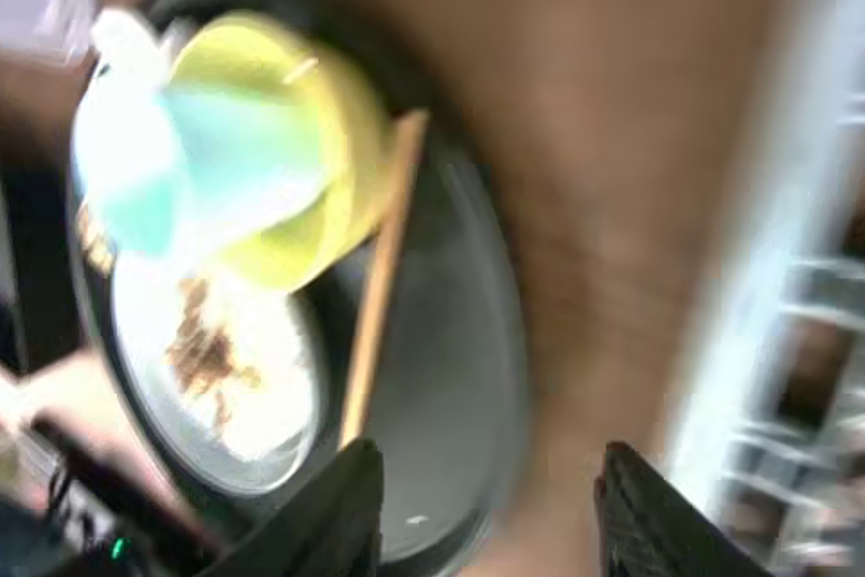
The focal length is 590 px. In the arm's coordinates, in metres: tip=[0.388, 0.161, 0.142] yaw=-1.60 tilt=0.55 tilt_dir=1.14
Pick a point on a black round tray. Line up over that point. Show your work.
Black round tray: pixel (448, 421)
Going straight down, the gripper lands at: (682, 272)
Offset right in the picture ≈ -0.107 m
Offset up in the picture ≈ -0.091 m
Picture right, in the arm's axes = (cos(yaw), sin(yaw)) = (cos(-1.60), sin(-1.60)) = (-0.029, -1.000)
Picture up, in the arm's axes = (-sin(yaw), cos(yaw)) = (1.000, -0.029)
Move = offset right × picture right + offset up × picture up = -0.107 × (-0.029, -1.000) + (-0.091) × (1.000, -0.029) = (-0.088, 0.110) m
Goal = tip + move = (0.388, 0.161) + (-0.088, 0.110) = (0.300, 0.271) m
Distance to move = √((-0.088)² + 0.110²) = 0.141 m
Lined up before moving (within 0.02 m)? 0.141 ≥ 0.02, so no
